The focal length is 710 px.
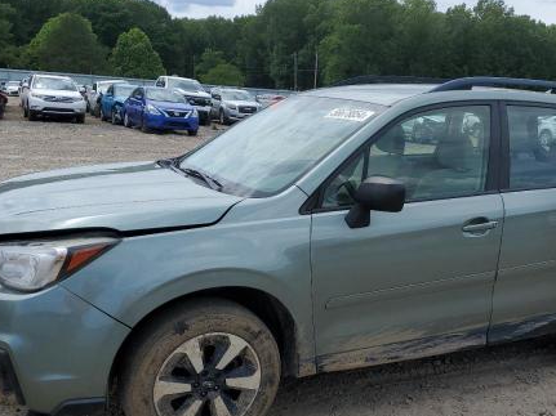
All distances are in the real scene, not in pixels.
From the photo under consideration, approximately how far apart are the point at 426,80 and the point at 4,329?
2.92m

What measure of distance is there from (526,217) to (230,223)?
5.84ft

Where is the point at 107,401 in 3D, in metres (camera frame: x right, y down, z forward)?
(-0.76, 0.86, 3.16)

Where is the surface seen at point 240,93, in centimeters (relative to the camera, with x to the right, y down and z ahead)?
(-158, -490, 3061)

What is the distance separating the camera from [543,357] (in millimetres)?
4721

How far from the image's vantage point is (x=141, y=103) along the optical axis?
909 inches

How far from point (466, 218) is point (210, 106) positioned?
2541 cm

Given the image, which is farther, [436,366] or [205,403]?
[436,366]

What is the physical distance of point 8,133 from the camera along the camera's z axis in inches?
773

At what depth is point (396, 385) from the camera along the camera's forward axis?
419cm

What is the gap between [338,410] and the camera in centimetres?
387

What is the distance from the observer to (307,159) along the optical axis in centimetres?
368

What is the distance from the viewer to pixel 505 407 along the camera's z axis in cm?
395

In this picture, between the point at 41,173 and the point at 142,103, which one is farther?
the point at 142,103

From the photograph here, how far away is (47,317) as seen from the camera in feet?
9.80

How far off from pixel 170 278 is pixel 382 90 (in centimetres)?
187

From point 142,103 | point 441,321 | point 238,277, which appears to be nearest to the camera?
point 238,277

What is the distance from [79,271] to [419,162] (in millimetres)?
1875

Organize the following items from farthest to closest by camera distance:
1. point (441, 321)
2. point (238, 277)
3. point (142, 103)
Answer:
point (142, 103), point (441, 321), point (238, 277)

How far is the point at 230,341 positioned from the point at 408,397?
4.33 ft

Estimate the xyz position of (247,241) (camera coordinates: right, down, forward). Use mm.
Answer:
(-143, 156, 3289)

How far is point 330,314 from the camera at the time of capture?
3.51 meters
